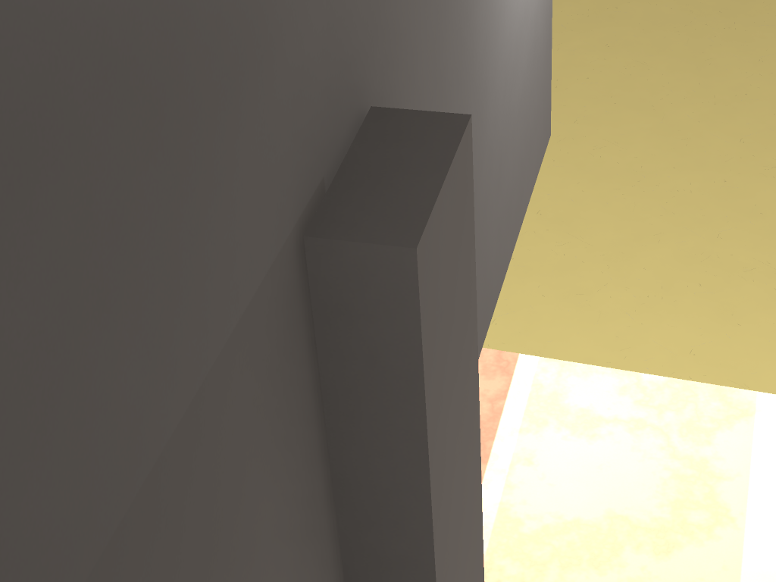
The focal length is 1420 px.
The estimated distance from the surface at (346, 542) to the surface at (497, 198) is twenty-one centimetres.
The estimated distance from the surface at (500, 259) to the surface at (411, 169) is twenty-five centimetres.
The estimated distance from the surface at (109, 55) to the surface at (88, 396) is five centimetres.
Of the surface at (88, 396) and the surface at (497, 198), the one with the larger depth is the surface at (497, 198).
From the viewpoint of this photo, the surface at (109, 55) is twenty-one centimetres away.
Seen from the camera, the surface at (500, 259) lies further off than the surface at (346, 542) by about twenty centimetres.
